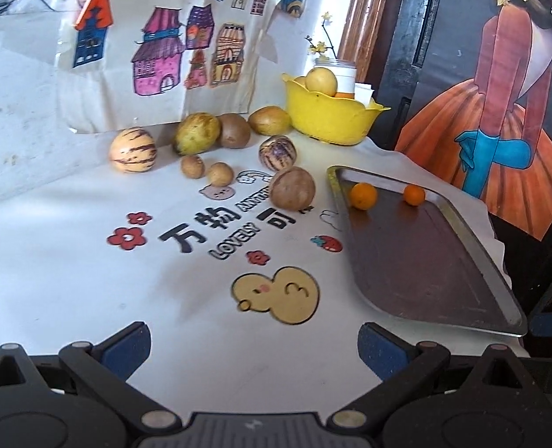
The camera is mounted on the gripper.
The spot at pixel 41,179 sits 27 cm from the camera.
The spot at pixel 410,256 sits 33 cm from the camera.
The spot at pixel 215,100 sits 47 cm from the camera.
The spot at pixel 310,159 sits 51 cm from the camera.
